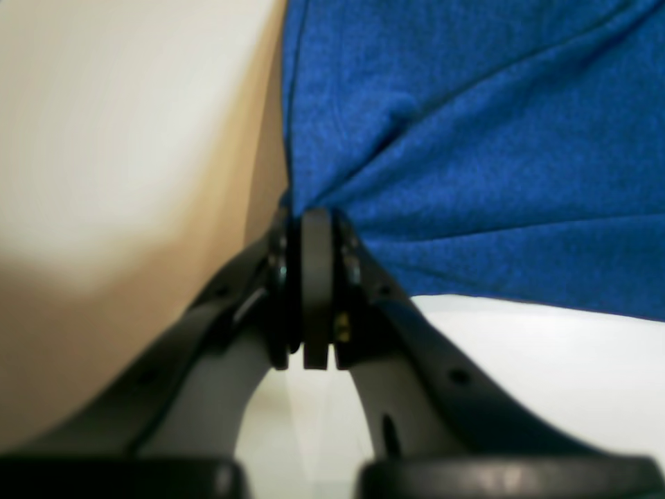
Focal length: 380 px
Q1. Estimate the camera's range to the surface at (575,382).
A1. About 17.0 cm

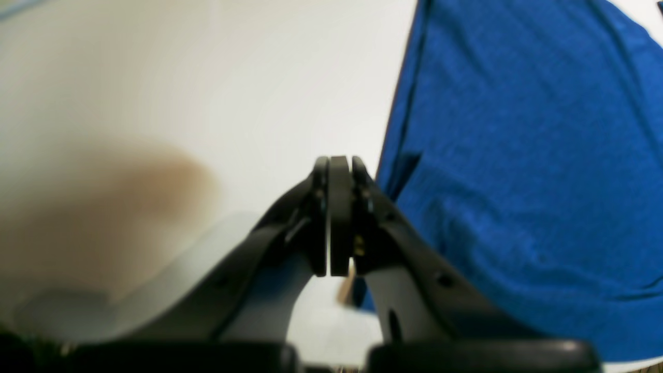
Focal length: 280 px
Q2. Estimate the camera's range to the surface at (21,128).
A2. About 16.1 cm

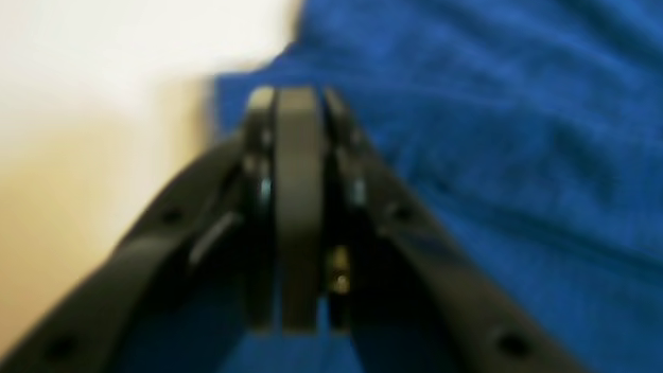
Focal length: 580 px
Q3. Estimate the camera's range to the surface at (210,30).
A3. About 18.1 cm

